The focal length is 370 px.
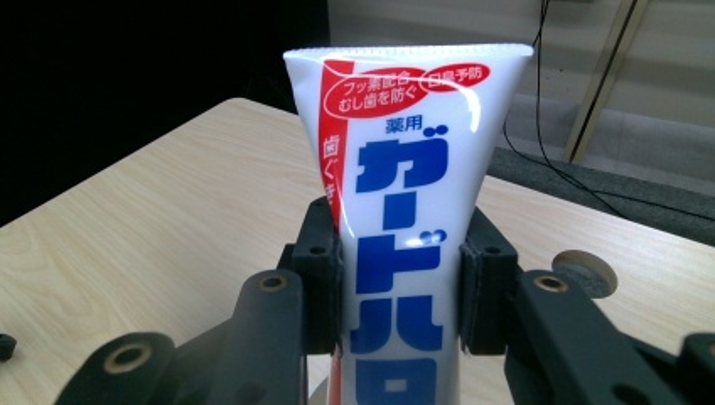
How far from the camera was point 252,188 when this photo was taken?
0.429m

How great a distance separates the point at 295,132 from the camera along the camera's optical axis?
511 millimetres

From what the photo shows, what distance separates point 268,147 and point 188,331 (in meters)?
0.261

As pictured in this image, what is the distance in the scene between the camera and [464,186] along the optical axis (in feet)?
0.261

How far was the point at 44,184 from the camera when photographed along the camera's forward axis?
2.839 feet

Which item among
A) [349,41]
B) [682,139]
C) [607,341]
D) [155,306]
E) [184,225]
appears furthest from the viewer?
[349,41]

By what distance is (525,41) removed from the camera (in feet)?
4.007

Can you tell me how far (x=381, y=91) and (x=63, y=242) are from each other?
45.5 centimetres

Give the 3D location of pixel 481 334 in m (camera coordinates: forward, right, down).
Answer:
(0.081, 0.028, 0.029)

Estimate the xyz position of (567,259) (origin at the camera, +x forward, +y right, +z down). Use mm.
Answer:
(330, 192, 50)

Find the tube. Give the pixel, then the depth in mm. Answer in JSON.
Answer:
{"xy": [405, 220], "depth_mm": 81}

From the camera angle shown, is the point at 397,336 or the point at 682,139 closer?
the point at 397,336

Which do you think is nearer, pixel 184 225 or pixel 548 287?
pixel 548 287

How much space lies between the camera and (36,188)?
2.805 feet

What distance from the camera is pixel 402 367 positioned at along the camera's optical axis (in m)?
0.085

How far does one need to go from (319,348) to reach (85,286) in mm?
367

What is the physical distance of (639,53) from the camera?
3.569 ft

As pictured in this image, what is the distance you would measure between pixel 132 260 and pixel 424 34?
1.316 metres
